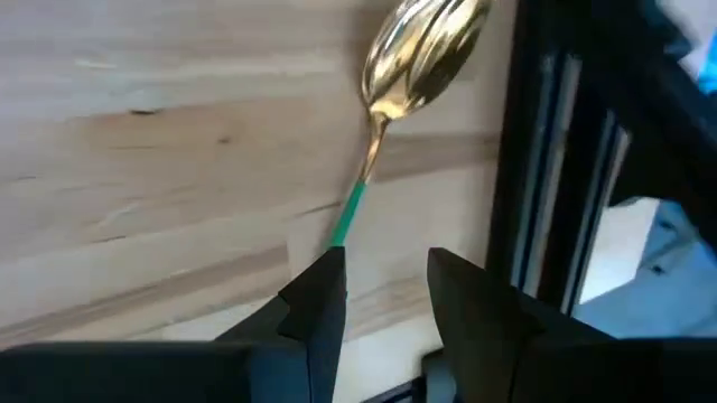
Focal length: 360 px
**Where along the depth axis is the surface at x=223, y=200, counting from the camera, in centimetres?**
14.7 centimetres

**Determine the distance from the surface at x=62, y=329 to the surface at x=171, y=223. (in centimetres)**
5.8 centimetres

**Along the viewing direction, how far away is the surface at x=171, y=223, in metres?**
0.141 metres

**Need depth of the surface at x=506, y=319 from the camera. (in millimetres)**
64 millimetres

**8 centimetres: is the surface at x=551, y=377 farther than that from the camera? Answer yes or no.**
No

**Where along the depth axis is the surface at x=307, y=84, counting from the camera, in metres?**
0.144 metres

